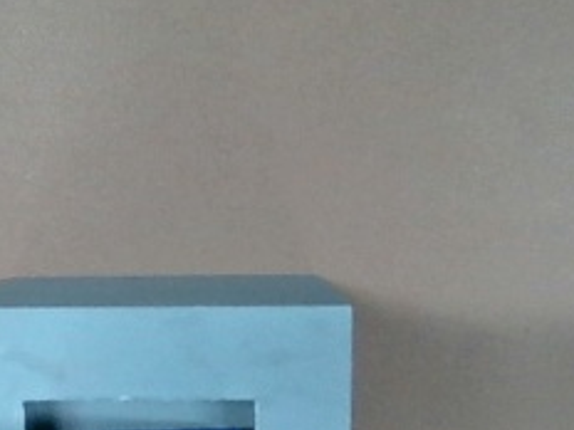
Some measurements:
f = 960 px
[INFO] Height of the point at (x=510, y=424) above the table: 0mm
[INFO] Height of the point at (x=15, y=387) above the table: 77mm
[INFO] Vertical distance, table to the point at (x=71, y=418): 74mm
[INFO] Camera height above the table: 275mm
